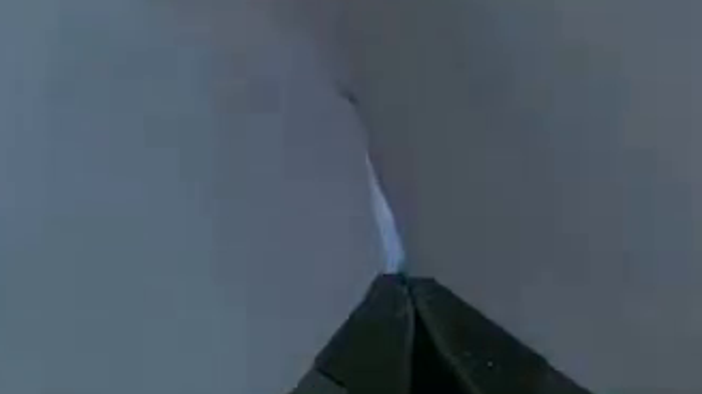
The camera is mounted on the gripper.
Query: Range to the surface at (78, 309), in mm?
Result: Approx. 234 millimetres.
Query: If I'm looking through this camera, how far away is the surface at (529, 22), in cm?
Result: Approx. 18.0 centimetres.
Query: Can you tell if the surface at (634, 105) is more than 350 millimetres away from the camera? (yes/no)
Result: No.
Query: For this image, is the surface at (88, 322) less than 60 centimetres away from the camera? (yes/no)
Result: Yes.
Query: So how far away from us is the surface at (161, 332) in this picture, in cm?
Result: Approx. 23.7 centimetres.
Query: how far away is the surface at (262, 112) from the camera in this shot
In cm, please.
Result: Approx. 20.2 centimetres.
